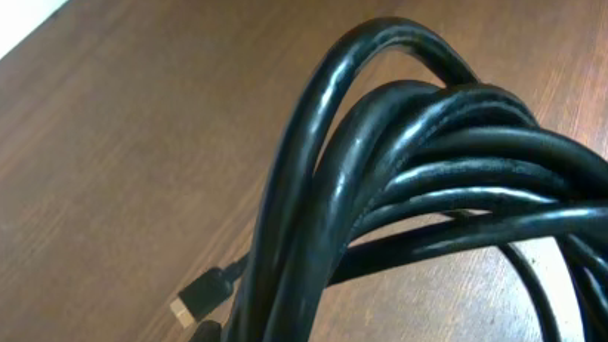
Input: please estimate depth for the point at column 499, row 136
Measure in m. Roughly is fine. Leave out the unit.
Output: 0.10
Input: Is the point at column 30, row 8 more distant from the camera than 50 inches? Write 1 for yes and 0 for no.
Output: 0
